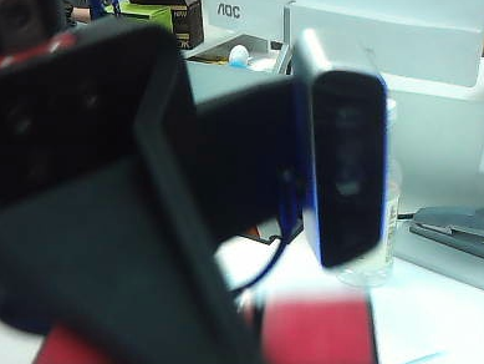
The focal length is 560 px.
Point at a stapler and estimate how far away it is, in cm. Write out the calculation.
Pixel: (483, 232)
Edge pixels: (466, 250), (481, 208)
Size in pixels = sqrt((481 - 466)^2 + (250 - 208)^2) = 45 px
True size ≈ 5.2 cm
Depth = focal length * true size / size in pixels = 560 * 5.2 / 45 = 64.7 cm
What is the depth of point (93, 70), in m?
0.130
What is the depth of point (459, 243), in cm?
67.9
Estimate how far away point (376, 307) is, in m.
0.611
